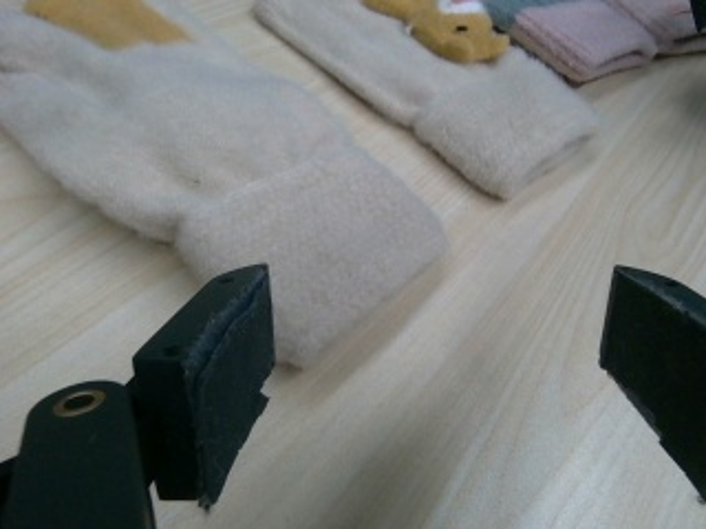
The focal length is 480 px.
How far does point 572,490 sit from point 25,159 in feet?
0.67

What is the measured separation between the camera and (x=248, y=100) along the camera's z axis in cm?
17.4

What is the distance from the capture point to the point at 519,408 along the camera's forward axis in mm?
140

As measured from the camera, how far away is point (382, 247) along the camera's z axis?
0.15 metres

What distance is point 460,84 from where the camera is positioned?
20.7 centimetres

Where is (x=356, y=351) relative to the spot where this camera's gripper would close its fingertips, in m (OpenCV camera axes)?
(-0.019, 0.019, 0.033)

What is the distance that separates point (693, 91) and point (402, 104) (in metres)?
0.19

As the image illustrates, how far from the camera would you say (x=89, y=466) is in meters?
0.05

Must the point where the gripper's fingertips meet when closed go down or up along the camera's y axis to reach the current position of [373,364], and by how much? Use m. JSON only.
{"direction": "down", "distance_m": 0.023}

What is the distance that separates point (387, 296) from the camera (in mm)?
145

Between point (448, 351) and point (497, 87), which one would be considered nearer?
point (448, 351)

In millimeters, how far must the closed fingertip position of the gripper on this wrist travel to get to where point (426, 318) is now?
44

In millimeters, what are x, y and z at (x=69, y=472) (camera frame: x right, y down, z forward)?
(-29, 22, 53)

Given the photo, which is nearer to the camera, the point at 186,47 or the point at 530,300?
the point at 530,300

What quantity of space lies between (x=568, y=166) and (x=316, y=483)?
167mm

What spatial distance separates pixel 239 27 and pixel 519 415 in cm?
21.2

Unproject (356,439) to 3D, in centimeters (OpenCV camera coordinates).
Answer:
(0.1, 4.8, 13.1)

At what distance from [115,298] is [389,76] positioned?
0.14 m

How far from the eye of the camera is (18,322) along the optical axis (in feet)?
0.46

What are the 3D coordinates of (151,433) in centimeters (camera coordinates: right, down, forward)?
(-2.7, 2.3, 6.7)

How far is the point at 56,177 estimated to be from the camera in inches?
6.34

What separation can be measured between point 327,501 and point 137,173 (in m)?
0.11

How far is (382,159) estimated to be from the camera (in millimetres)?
194

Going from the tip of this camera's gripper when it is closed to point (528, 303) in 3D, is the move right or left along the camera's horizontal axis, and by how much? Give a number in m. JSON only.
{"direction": "right", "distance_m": 0.041}

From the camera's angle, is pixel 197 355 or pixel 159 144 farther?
pixel 159 144

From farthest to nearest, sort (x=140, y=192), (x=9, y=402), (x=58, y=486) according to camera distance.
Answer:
(x=140, y=192) → (x=9, y=402) → (x=58, y=486)

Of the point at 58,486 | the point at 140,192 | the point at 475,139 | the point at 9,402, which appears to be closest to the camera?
the point at 58,486
